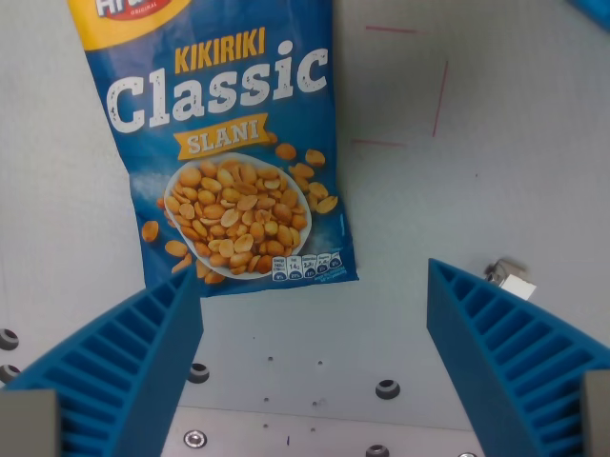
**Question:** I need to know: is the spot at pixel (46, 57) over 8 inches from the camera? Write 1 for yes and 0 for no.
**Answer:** 1

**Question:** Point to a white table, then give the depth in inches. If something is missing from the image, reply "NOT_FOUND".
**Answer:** (495, 171), 14.7 inches

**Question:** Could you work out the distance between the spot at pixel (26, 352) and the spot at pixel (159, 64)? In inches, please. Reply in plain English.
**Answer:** The estimated distance from the spot at pixel (159, 64) to the spot at pixel (26, 352) is 9.9 inches.

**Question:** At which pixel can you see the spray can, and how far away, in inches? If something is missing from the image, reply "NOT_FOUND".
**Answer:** NOT_FOUND

